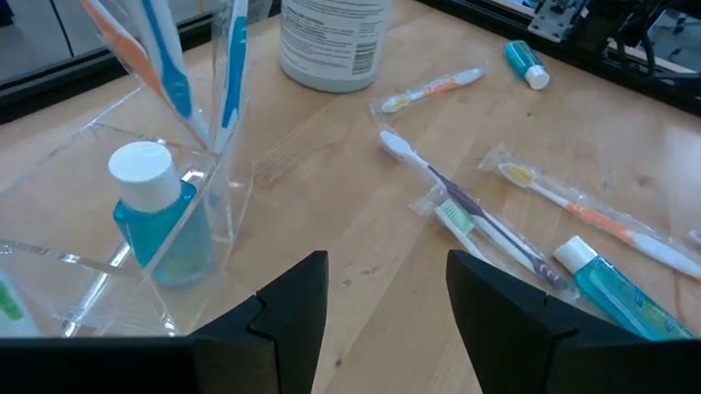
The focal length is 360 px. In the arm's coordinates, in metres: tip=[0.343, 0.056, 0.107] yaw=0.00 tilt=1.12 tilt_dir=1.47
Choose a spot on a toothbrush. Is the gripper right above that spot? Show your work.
Toothbrush: at (655, 250)
Going straight down, the gripper lands at: (330, 375)
Error right in the picture ≈ 0.263 m
Error up in the picture ≈ 0.107 m
Picture right, in the arm's axes = (cos(yaw), sin(yaw)) = (cos(0.00), sin(0.00)) = (1.000, 0.000)
Picture up, in the arm's axes = (-sin(yaw), cos(yaw)) = (0.000, 1.000)
Move = error right × picture right + error up × picture up = 0.263 × (1.000, 0.000) + 0.107 × (0.000, 1.000) = (0.263, 0.107) m
Target = tip + move = (0.343, 0.056) + (0.263, 0.107) = (0.606, 0.163) m
Distance to move = √(0.263² + 0.107²) = 0.284 m
Lined up (within 0.02 m)? 0.284 ≥ 0.02, so no
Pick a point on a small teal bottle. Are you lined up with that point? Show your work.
Small teal bottle: at (609, 289)
Going straight down, the gripper lands at: (330, 375)
Error right in the picture ≈ 0.185 m
Error up in the picture ≈ 0.058 m
Picture right, in the arm's axes = (cos(yaw), sin(yaw)) = (cos(0.00), sin(0.00)) = (1.000, 0.000)
Picture up, in the arm's axes = (-sin(yaw), cos(yaw)) = (0.000, 1.000)
Move = error right × picture right + error up × picture up = 0.185 × (1.000, 0.000) + 0.058 × (0.000, 1.000) = (0.185, 0.058) m
Target = tip + move = (0.343, 0.056) + (0.185, 0.058) = (0.528, 0.114) m
Distance to move = √(0.185² + 0.058²) = 0.194 m
Lined up (within 0.02 m)? 0.194 ≥ 0.02, so no
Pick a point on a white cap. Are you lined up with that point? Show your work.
White cap: at (142, 165)
Going straight down, the gripper lands at: (330, 375)
Error right in the picture ≈ -0.092 m
Error up in the picture ≈ 0.047 m
Picture right, in the arm's axes = (cos(yaw), sin(yaw)) = (cos(0.00), sin(0.00)) = (1.000, 0.000)
Picture up, in the arm's axes = (-sin(yaw), cos(yaw)) = (0.000, 1.000)
Move = error right × picture right + error up × picture up = -0.092 × (1.000, 0.000) + 0.047 × (0.000, 1.000) = (-0.092, 0.047) m
Target = tip + move = (0.343, 0.056) + (-0.092, 0.047) = (0.251, 0.103) m
Distance to move = √((-0.092)² + 0.047²) = 0.103 m
Lined up (within 0.02 m)? 0.103 ≥ 0.02, so no
